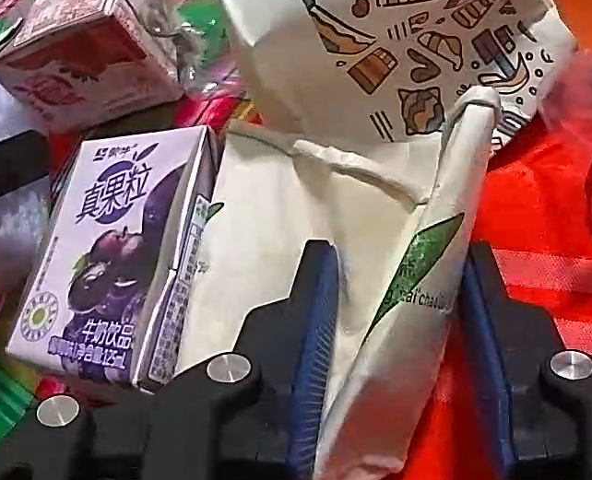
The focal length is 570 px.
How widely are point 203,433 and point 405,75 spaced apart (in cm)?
10.4

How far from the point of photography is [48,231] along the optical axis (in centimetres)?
15.1

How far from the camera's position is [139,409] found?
80 mm

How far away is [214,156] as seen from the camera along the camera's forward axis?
0.14 metres

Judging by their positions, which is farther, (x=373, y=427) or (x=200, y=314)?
(x=200, y=314)

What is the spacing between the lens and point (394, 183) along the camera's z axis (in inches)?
4.47

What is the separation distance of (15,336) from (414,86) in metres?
0.12

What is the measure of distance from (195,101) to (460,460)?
15.2 centimetres

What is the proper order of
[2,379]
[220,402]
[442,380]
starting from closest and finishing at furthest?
[220,402] → [442,380] → [2,379]

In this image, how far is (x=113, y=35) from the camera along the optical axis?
0.585 ft

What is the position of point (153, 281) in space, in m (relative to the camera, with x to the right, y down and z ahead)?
(-0.032, 0.010, 0.125)

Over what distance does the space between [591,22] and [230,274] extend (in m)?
0.13

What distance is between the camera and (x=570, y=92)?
5.06 inches

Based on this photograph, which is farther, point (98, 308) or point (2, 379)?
point (2, 379)

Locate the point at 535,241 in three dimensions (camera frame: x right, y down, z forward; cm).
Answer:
(5.7, 0.2, 12.8)

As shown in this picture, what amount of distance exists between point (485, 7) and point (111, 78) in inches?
5.34

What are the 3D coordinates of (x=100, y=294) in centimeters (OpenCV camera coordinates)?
(-4.6, 1.4, 13.0)

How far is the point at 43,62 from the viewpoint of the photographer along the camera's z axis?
0.19 meters

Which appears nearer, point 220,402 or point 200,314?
point 220,402

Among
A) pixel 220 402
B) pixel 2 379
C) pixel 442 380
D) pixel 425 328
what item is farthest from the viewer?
pixel 2 379

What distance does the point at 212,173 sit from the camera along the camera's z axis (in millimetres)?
140

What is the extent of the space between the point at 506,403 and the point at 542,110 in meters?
0.09

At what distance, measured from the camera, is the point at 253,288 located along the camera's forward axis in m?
0.12
